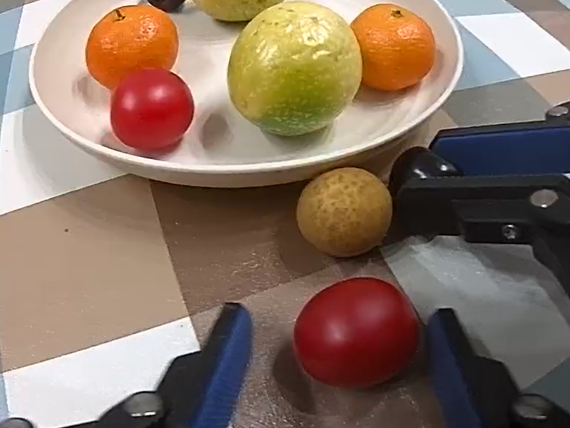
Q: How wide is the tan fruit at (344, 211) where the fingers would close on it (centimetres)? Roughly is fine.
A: Around 3 cm across.
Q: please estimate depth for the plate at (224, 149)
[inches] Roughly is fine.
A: Around 7 in.
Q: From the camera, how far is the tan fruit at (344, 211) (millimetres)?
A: About 133 mm.
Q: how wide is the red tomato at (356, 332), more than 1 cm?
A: Yes.
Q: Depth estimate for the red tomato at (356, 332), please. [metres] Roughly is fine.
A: The red tomato at (356, 332) sits about 0.11 m away.
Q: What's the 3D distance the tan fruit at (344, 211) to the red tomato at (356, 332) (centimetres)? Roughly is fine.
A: About 4 cm.
